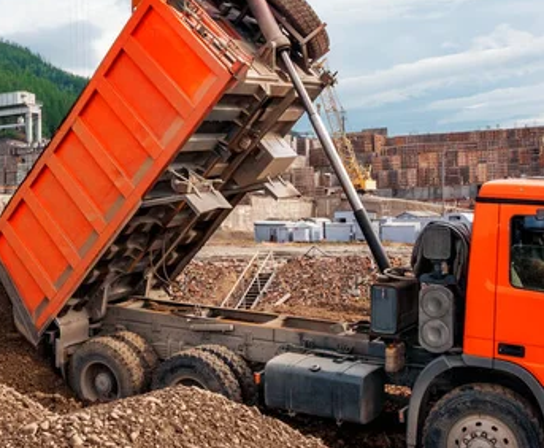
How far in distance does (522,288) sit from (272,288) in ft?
35.7

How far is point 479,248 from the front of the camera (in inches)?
213

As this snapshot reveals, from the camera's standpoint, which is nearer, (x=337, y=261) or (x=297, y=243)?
(x=337, y=261)

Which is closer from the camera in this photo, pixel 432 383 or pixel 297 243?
pixel 432 383

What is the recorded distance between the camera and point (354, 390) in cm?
604

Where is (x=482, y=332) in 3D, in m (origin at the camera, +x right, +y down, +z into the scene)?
(1.53, 0.78, 5.42)

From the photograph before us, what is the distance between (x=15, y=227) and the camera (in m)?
7.83

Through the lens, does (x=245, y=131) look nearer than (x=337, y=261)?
Yes

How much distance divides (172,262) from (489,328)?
4.21 metres

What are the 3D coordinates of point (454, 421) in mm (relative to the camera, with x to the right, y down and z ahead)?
(1338, 1442, 5520)

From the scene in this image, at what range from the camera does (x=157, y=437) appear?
4642 mm

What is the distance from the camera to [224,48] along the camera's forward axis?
623cm

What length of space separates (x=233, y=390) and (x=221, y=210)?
200 centimetres

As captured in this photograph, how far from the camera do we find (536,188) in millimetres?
5321

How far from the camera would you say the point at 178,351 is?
7.45 m

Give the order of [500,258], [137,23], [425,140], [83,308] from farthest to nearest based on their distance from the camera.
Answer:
[425,140] > [83,308] > [137,23] > [500,258]

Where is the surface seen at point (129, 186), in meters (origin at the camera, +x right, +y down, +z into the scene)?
(-1.32, -0.35, 6.70)

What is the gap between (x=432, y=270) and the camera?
19.0 ft

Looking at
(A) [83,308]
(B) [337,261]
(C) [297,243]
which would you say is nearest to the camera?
(A) [83,308]

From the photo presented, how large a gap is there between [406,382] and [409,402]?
34 cm

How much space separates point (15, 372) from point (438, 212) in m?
30.9

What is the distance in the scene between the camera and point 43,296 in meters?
7.55

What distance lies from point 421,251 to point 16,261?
445 centimetres
